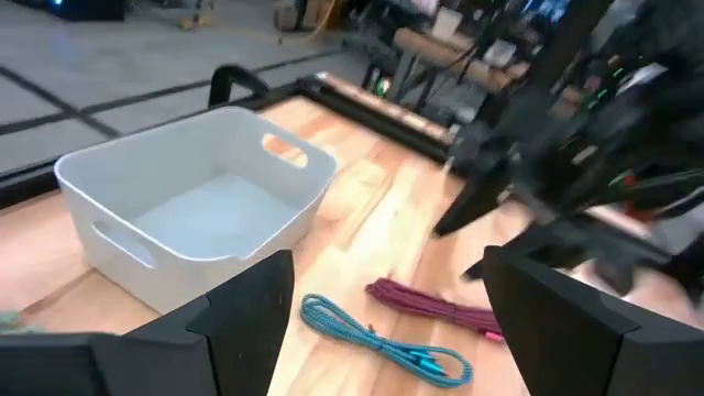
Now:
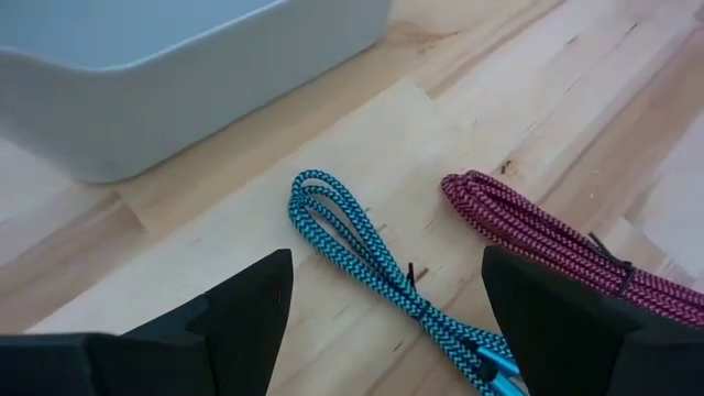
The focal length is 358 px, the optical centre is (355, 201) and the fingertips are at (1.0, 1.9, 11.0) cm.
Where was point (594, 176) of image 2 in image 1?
[428, 271]
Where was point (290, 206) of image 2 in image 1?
[302, 313]
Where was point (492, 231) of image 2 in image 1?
[397, 303]
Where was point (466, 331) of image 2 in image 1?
[405, 345]
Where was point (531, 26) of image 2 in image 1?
[375, 209]
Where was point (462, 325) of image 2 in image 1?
[402, 342]
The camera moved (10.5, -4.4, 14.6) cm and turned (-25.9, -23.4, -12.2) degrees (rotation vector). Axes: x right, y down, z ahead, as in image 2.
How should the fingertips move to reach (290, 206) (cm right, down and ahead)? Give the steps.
In image 1: (302, 313)
Lens distortion: small
Corrected for the turn = (302, 313) rotated by (25.9, 23.4, 12.2) degrees = (447, 149)
Parallax in x = 447 - 290 = 157 px
Pixels from centre = 447 - 355 = 92 px
Depth = (focal length * move right - pixels from centre * move ahead) / parallax = (358 * 10.5 - 92 * 14.6) / 157 = (3759 - 1343.2) / 157 = 2415.8 / 157 = 15.4 cm
Right of the camera = (x - centre x) * depth / focal length = (290 - 355) * 15.4 / 358 = -2.8 cm
Down from the camera = (y - centre y) * depth / focal length = (206 - 201) * 15.4 / 358 = 0.2 cm
From the fingertips = (right, down, depth) - fingertips = (-2.8, 0.2, 15.4) - (1.0, 1.9, 11.0) = (-3.8, -1.7, 4.4) cm
Between the fingers? no
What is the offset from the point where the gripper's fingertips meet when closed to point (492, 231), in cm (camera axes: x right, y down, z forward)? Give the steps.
In image 1: (397, 303)
Lens distortion: small
Corrected for the turn = (397, 303) rotated by (25.9, 23.4, 12.2) degrees = (551, 164)
Parallax in y = 164 - 231 = -67 px
Pixels from centre = 164 - 201 = -37 px
Depth = (focal length * move down - pixels from centre * move ahead) / parallax = (358 * (-4.4) - (-37) * 14.6) / (-67) = (-1575.2 - (-540.2)) / (-67) = -1035 / (-67) = 15.4 cm
Right of the camera = (x - centre x) * depth / focal length = (492 - 355) * 15.4 / 358 = 5.9 cm
Down from the camera = (y - centre y) * depth / focal length = (231 - 201) * 15.4 / 358 = 1.3 cm
From the fingertips = (right, down, depth) - fingertips = (5.9, 1.3, 15.4) - (1.0, 1.9, 11.0) = (4.9, -0.6, 4.4) cm
Between the fingers? no
